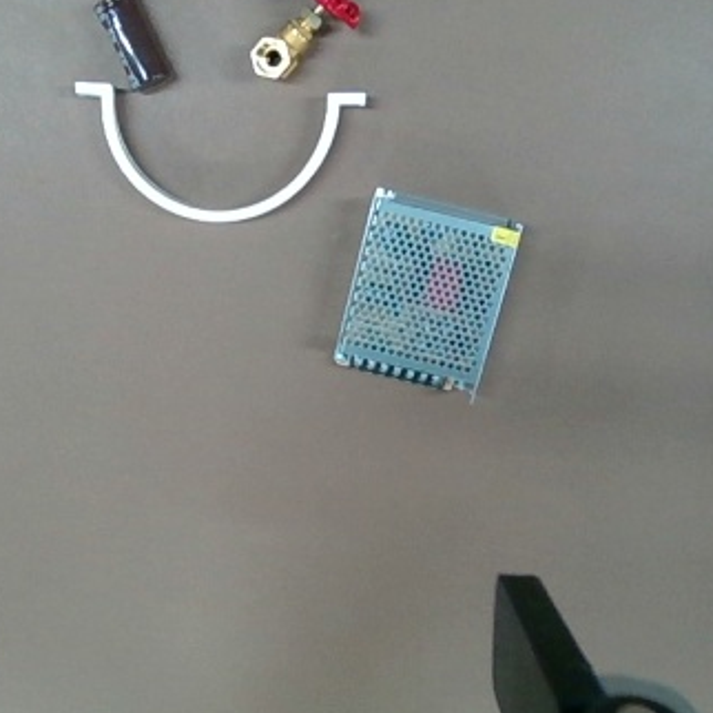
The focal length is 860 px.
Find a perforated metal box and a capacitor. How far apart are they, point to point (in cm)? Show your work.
Perforated metal box: pixel (432, 260), depth ≈ 58.5 cm
Capacitor: pixel (122, 16), depth ≈ 57.1 cm
Offset across the image ≈ 26.4 cm
Depth offset = 58.5 − 57.1 = 1.4 cm
Distance = √(offset across the image² + depth offset²) = √(26.4² + 1.4²) = 26.4 cm
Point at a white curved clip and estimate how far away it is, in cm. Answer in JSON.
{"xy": [98, 89], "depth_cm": 58.2}
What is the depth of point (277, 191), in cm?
61.0
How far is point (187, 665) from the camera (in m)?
0.68
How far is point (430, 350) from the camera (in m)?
0.60
